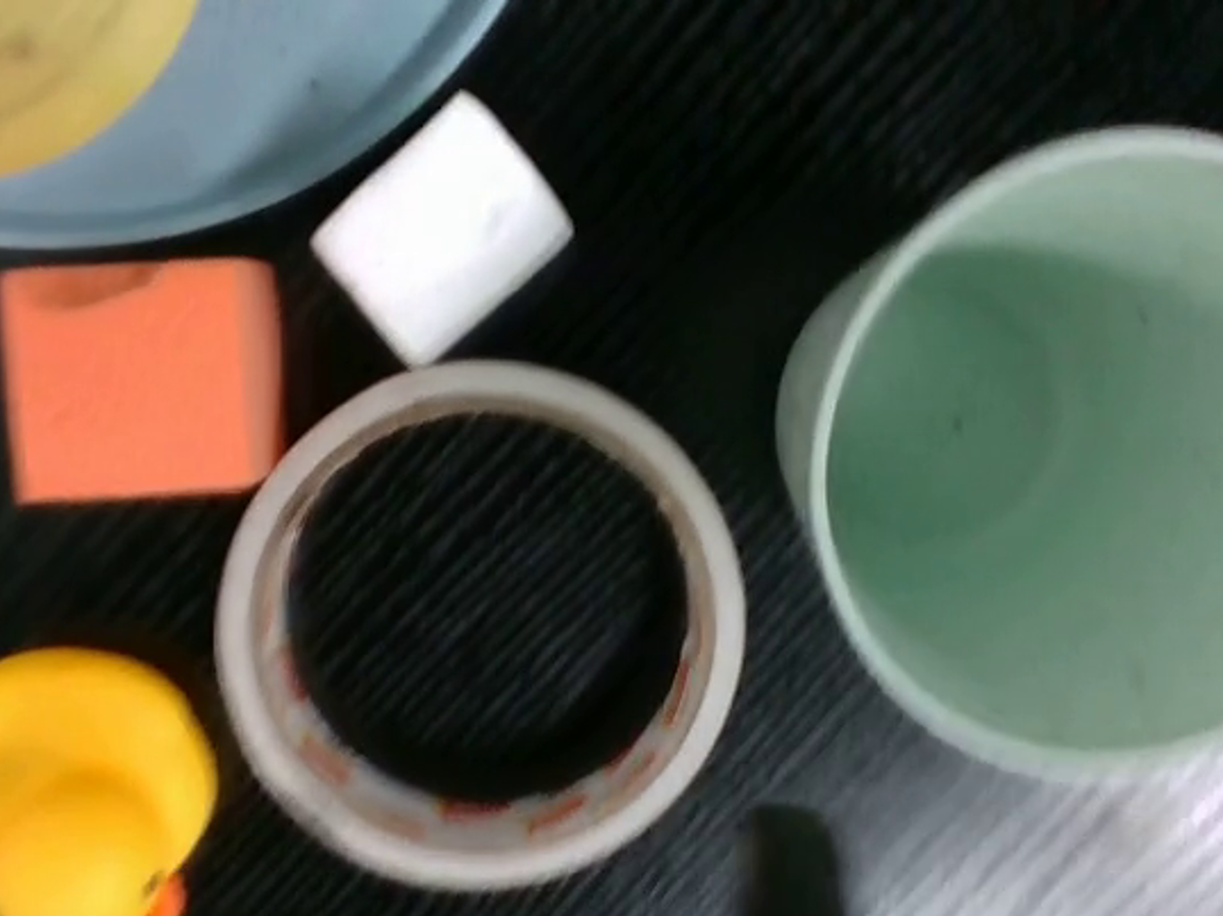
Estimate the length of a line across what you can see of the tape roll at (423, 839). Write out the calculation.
Physical size ~ 9.5 cm
Edges: (341, 850), (621, 403)
Apparent size = sqrt((621 - 341)**2 + (850 - 403)**2) = 527 px
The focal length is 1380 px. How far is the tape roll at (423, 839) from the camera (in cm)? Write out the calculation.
Depth = focal length * physical size / apparent size = 1380 * 9.5 / 527 = 24.9 cm
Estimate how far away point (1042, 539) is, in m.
0.249
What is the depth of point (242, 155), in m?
0.244
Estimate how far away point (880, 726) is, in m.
0.270
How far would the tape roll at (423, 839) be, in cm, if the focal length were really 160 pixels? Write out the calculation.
Depth = focal length * physical size / apparent size = 160 * 9.5 / 527 = 2.9 cm
